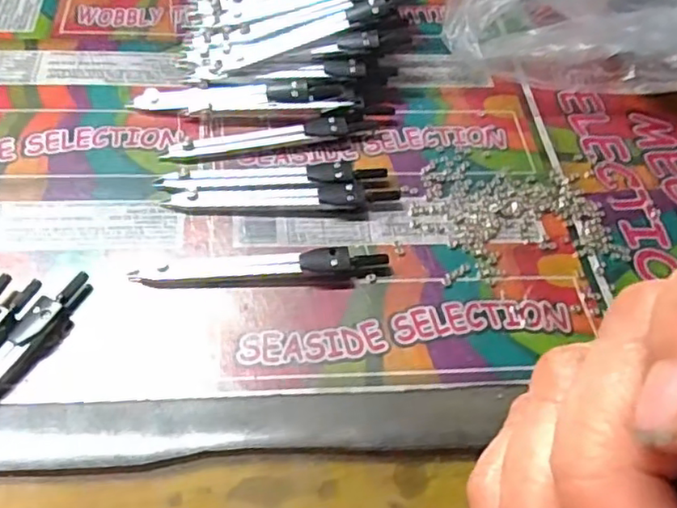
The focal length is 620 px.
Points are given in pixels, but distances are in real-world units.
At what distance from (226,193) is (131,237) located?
0.051m

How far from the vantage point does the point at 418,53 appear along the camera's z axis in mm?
387

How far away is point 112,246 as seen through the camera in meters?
0.284

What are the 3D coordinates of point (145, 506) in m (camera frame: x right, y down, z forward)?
(-0.070, 0.092, 0.221)

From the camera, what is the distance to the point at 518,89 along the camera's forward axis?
37.6cm

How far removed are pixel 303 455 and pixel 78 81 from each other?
0.243 meters

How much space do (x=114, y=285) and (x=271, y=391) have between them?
8.8 cm

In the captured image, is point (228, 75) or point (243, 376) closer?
point (243, 376)

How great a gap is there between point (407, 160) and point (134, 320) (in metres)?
0.165

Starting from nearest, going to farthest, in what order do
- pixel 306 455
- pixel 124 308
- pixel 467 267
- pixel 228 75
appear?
pixel 306 455
pixel 124 308
pixel 467 267
pixel 228 75

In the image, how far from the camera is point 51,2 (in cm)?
38.1

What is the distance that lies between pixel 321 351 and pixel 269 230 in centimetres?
6.9

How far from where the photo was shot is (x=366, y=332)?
272 millimetres

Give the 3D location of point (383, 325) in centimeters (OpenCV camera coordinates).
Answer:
(2.0, 3.2, 27.6)

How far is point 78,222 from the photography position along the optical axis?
28.9cm

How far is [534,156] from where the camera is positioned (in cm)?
34.7

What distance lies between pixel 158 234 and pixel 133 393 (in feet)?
0.263

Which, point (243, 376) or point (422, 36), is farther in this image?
point (422, 36)

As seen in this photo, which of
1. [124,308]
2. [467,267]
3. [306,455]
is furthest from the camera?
[467,267]

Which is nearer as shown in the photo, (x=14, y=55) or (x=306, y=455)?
(x=306, y=455)

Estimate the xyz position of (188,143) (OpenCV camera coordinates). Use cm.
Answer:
(-7.9, -5.8, 31.9)

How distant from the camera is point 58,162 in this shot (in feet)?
1.014

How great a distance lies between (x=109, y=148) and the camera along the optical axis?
1.045 feet
